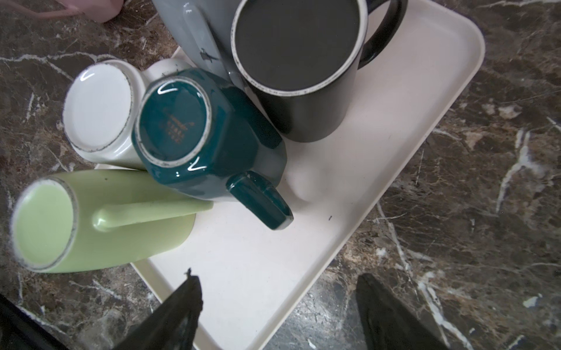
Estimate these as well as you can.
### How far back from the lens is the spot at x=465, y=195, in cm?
The camera sees the spot at x=465, y=195 at a depth of 17.2 centimetres.

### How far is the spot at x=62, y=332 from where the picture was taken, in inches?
The range from the camera to the spot at x=62, y=332 is 9.6 inches.

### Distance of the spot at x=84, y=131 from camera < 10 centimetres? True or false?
false

